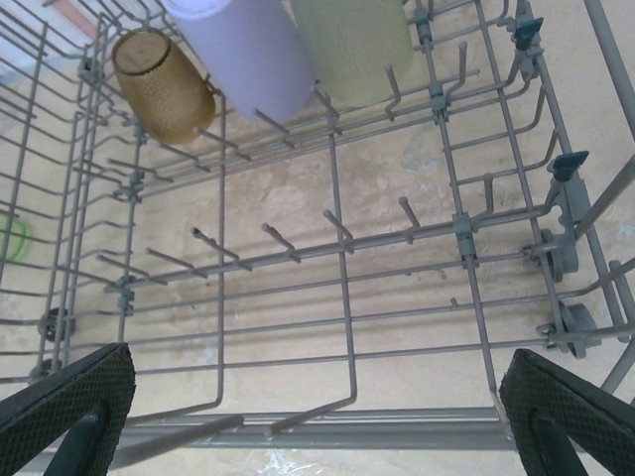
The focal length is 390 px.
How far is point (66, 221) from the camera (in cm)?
48.2
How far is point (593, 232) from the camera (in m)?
0.202
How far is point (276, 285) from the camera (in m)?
0.348
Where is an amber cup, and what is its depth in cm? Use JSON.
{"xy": [164, 88], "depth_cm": 31.7}
